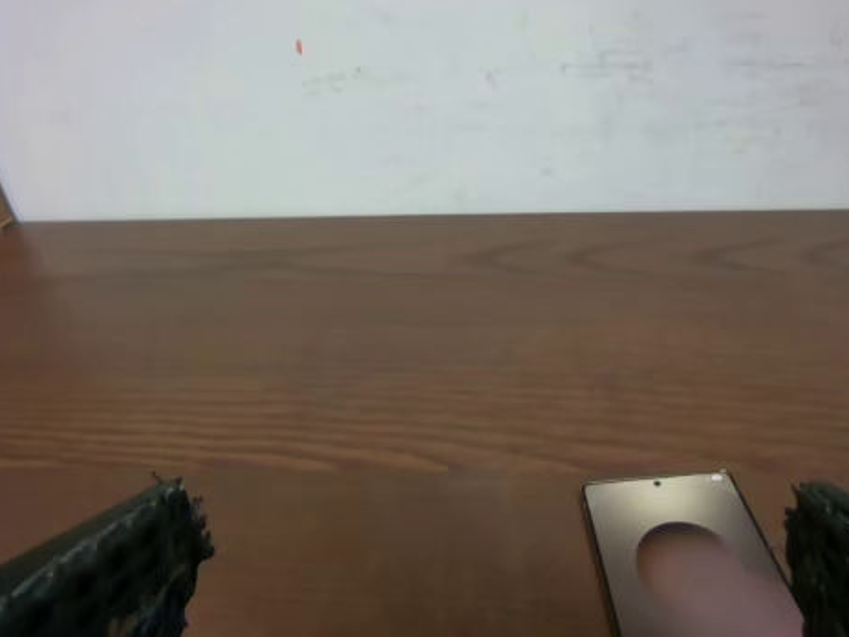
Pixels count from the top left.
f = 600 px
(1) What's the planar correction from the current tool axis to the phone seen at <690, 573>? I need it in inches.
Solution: Right 3.7in, then down 5.9in
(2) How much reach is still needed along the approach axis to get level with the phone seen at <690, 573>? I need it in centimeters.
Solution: 11.4cm
